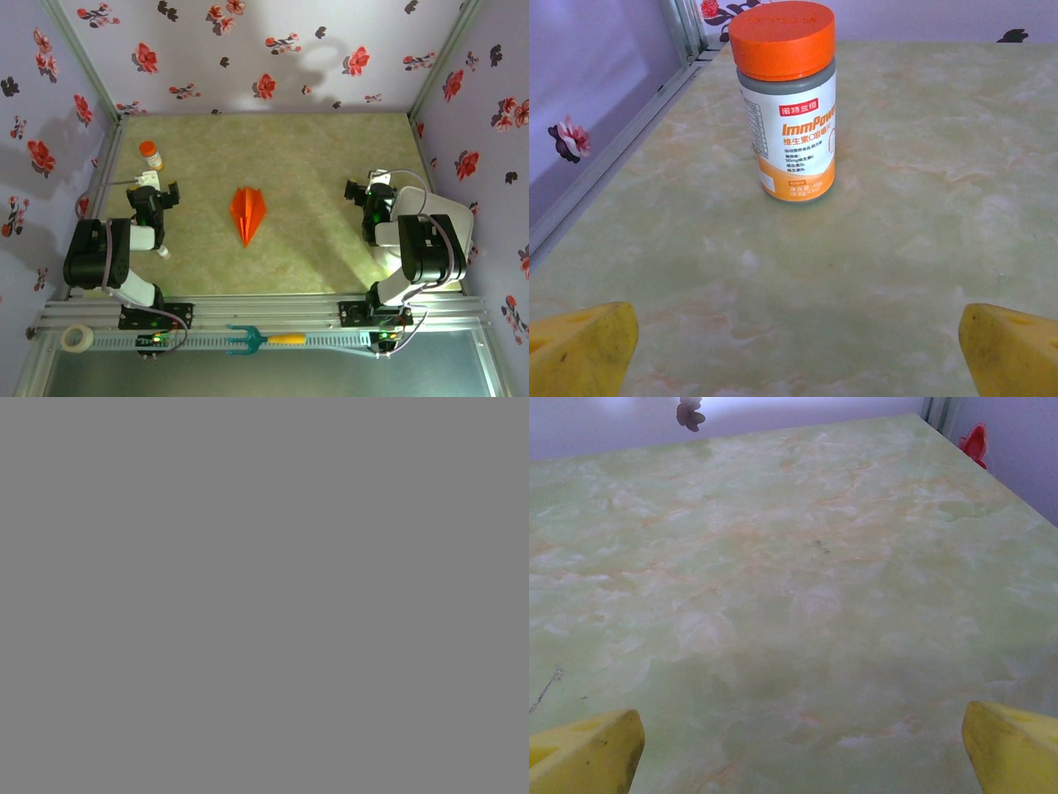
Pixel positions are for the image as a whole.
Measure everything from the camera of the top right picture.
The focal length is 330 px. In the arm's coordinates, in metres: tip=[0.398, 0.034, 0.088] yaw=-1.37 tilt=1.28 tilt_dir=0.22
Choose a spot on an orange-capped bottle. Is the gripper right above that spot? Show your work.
Orange-capped bottle: at (787, 99)
Where the gripper would land: (808, 376)
Gap right in the image: about -0.005 m
Gap up in the image: about 0.103 m
Image right, in the arm's axes = (cos(yaw), sin(yaw)) = (cos(-1.37), sin(-1.37)) = (0.199, -0.980)
Image up, in the arm's axes = (-sin(yaw), cos(yaw)) = (0.980, 0.199)
Move = gap right * image right + gap up * image up = -0.005 * (0.199, -0.980) + 0.103 * (0.980, 0.199) = (0.100, 0.025) m
New position = tip + move = (0.398, 0.034) + (0.100, 0.025) = (0.498, 0.059) m
Distance to move = sqrt(0.100^2 + 0.025^2) = 0.103 m
Lined up (within 0.02 m)? 0.103 >= 0.02, so no
